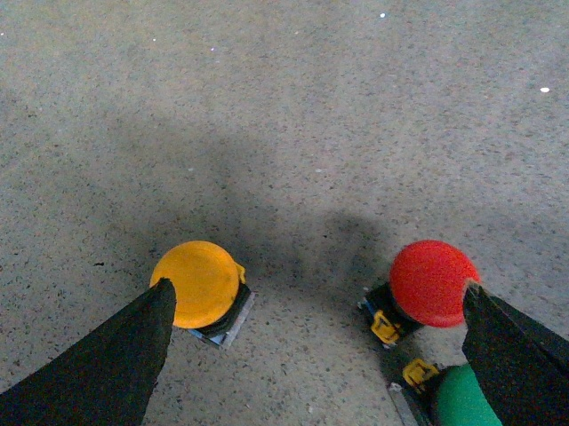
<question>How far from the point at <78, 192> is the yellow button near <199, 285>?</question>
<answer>The distance is about 17.5cm.</answer>
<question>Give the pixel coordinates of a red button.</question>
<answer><431, 282></answer>
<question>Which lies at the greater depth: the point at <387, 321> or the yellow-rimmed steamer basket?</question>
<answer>I'd need a view that shows the yellow-rimmed steamer basket, and this one doesn't.</answer>
